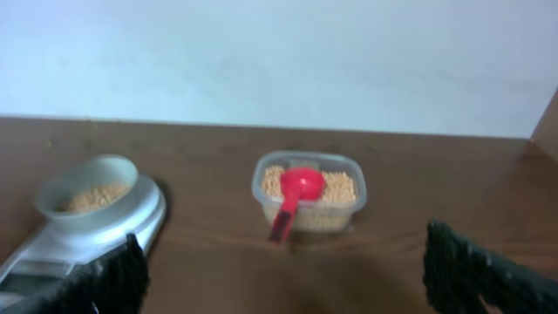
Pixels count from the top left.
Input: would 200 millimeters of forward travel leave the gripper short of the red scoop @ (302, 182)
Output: Yes.
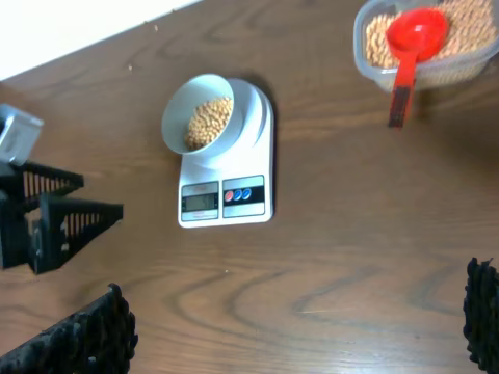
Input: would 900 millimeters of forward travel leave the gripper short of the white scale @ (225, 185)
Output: No.
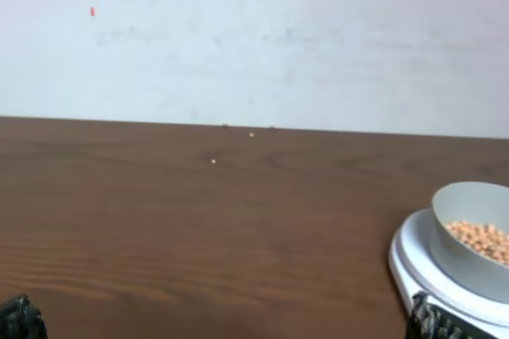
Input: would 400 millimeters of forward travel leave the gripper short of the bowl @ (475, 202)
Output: No.
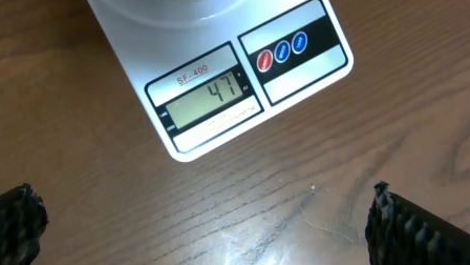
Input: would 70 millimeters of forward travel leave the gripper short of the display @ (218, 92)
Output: Yes.
